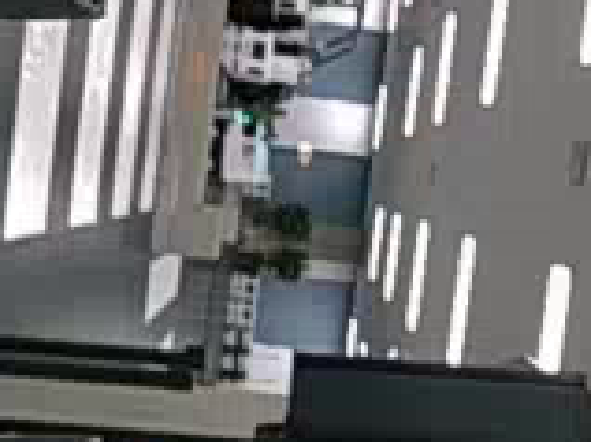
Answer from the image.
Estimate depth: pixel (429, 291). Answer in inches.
Around 302.5 in
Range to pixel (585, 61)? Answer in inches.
Around 166.9 in
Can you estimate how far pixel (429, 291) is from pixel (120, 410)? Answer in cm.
Around 538.4 cm
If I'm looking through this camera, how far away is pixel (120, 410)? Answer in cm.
Around 263.1 cm
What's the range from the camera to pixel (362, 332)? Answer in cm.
Around 1122.2 cm
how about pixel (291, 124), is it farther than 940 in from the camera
Nope
